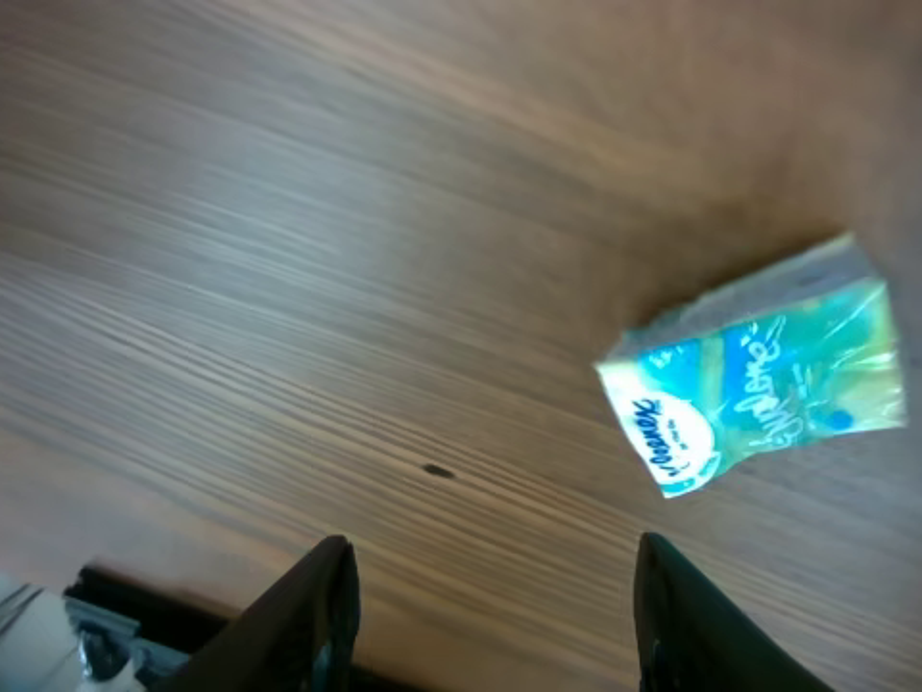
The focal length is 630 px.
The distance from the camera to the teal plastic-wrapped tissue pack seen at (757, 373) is 16cm.
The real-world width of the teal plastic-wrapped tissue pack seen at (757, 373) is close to 5cm.
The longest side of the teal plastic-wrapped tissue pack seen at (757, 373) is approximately 7cm.
